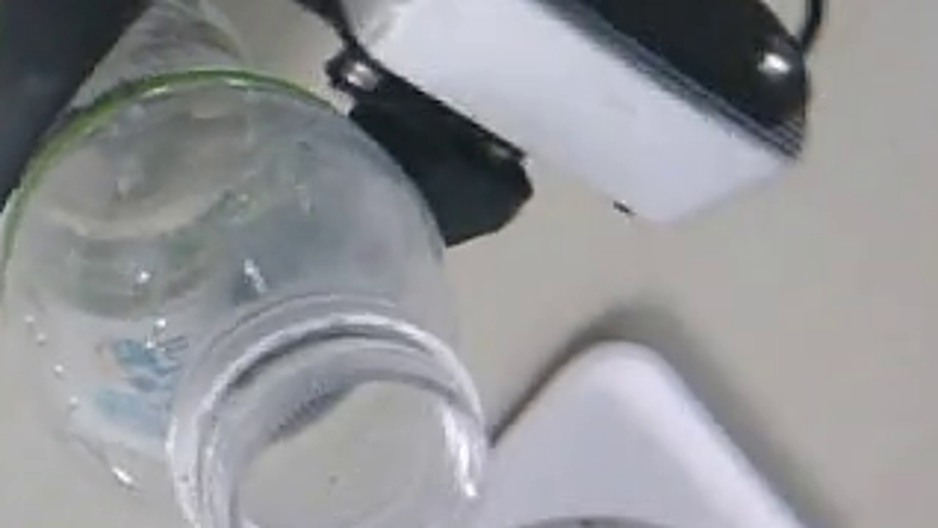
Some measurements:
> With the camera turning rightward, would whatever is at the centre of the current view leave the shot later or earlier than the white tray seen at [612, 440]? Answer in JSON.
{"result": "earlier"}
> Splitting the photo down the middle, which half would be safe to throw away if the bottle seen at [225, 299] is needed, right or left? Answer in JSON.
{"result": "right"}
